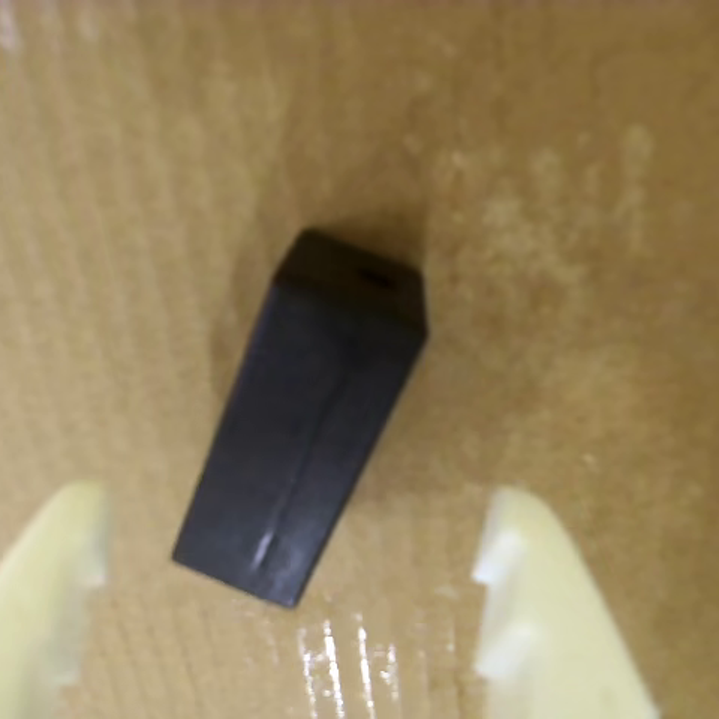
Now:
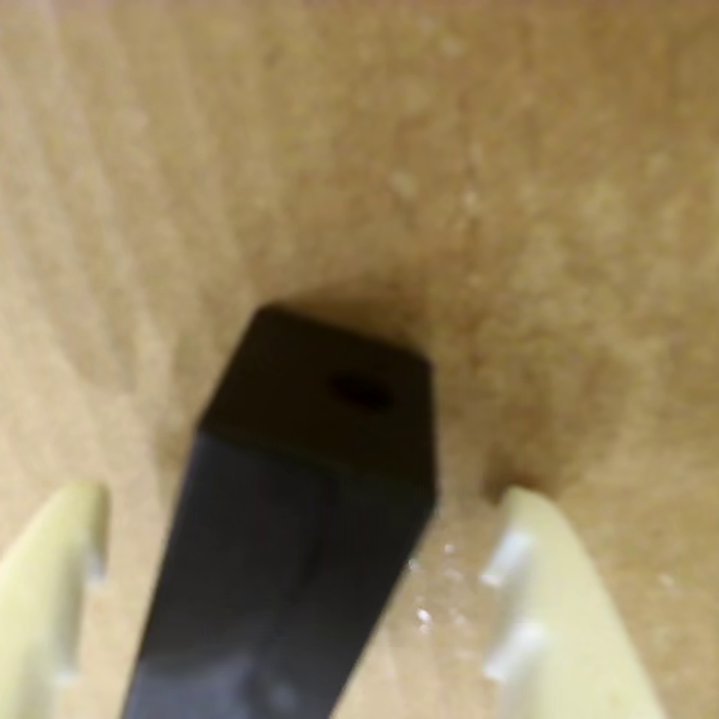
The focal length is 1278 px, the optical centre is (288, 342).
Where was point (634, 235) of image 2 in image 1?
[567, 189]
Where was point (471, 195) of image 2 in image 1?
[457, 154]
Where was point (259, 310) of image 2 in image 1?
[303, 231]
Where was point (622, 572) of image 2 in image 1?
[550, 455]
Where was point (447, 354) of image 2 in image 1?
[433, 273]
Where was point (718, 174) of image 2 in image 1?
[624, 147]
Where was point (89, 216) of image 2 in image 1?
[186, 157]
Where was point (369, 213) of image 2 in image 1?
[386, 164]
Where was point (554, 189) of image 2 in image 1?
[515, 153]
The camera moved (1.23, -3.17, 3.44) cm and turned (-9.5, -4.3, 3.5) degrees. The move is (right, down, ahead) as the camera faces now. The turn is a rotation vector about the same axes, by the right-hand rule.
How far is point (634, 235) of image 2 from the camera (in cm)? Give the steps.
In image 1: (567, 189)
Lens distortion: small
Without the rotation = (567, 189) rotated by (9.5, 4.3, -3.5) degrees = (664, -59)
Shift in y = -59 − 235 = -294 px
Pixels from centre = -59 − 342 = -401 px
Depth = (focal length × move down − pixels from centre × move ahead) / shift = (1278 × (-3.17) − (-401) × 3.44) / (-294) = (-4051.26 − (-1379.44)) / (-294) = -2671.82 / (-294) = 9.1 cm
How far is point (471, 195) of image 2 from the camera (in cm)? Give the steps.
In image 1: (457, 154)
Lens distortion: small
Without the rotation = (457, 154) rotated by (9.5, 4.3, -3.5) degrees = (546, -88)
Shift in y = -88 − 195 = -283 px
Pixels from centre = -88 − 342 = -430 px
Depth = (focal length × move down − pixels from centre × move ahead) / shift = (1278 × (-3.17) − (-430) × 3.44) / (-283) = (-4051.26 − (-1479.2)) / (-283) = -2572.06 / (-283) = 9.1 cm
